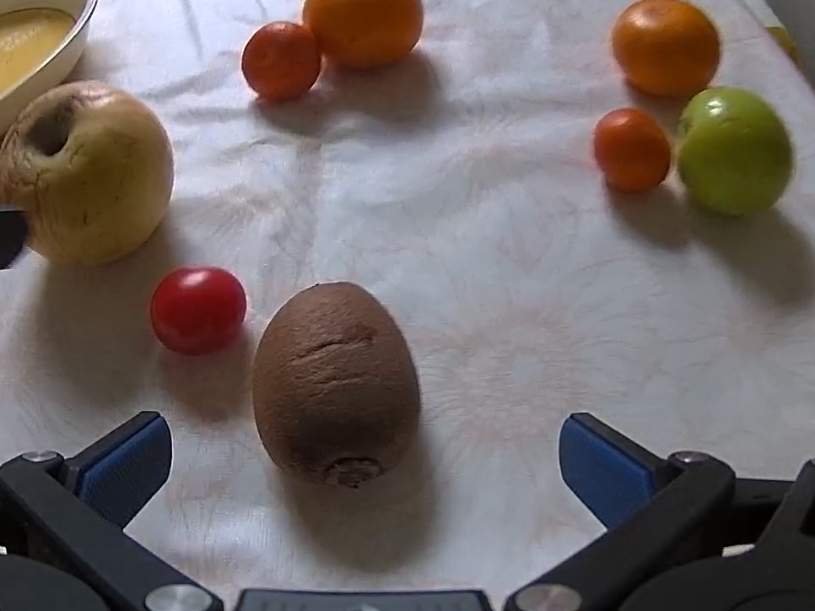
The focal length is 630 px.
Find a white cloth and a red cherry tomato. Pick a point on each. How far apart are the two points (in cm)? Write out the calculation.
White cloth: pixel (480, 224), depth: about 24.7 cm
Red cherry tomato: pixel (197, 310), depth: about 20.3 cm
Gap in the image plane: about 10.6 cm
Depth gap = 24.7 - 20.3 = 4.4 cm
Total distance = sqrt(gap in the image plane^2 + depth gap^2) = sqrt(10.6^2 + 4.4^2) = 11.5 cm
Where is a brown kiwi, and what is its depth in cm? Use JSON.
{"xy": [337, 376], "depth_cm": 17.2}
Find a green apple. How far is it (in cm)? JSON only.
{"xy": [733, 161], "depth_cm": 21.7}
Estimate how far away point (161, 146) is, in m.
0.224
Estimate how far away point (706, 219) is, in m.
0.242
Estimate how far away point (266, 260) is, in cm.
24.1
